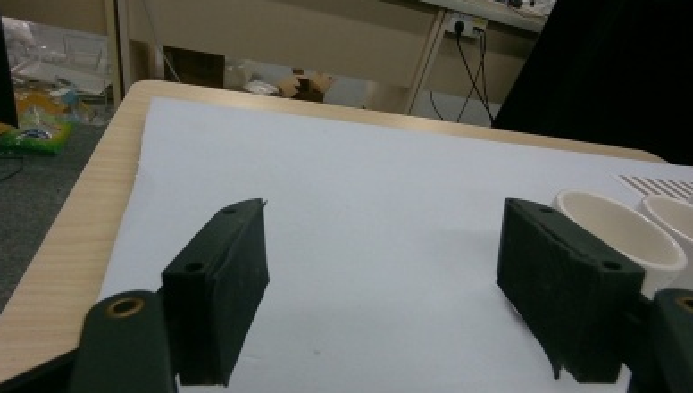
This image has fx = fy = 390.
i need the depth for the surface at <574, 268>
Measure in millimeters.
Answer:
74
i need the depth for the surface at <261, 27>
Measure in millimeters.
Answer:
1459
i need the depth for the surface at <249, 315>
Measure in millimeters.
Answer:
87
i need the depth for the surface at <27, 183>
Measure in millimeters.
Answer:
1169
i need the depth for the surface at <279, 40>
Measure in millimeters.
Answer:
1500
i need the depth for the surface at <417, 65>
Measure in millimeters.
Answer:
1664
